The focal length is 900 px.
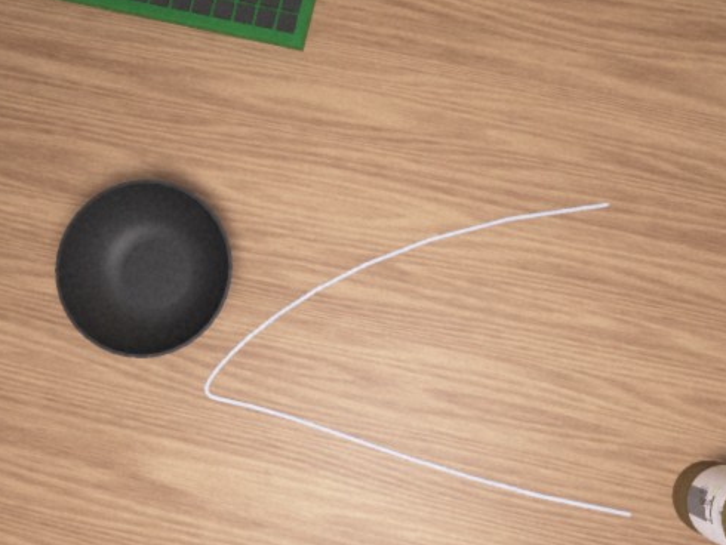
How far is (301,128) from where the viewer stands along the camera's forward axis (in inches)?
30.96

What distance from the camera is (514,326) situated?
758 mm

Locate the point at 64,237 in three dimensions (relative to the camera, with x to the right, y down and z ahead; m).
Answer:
(-0.247, -0.029, 0.741)

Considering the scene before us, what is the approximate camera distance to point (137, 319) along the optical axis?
767 mm

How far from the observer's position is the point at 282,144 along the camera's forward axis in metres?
0.786

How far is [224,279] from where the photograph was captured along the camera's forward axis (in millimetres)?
743

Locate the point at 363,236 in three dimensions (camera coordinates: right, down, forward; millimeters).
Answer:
(1, -31, 773)

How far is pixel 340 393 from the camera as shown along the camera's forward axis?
759mm

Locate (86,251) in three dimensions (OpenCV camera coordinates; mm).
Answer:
(-234, -18, 761)

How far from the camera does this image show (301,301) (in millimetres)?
766

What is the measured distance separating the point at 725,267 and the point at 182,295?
1.501 feet

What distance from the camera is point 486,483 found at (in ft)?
2.433

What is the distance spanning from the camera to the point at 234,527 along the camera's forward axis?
2.461ft
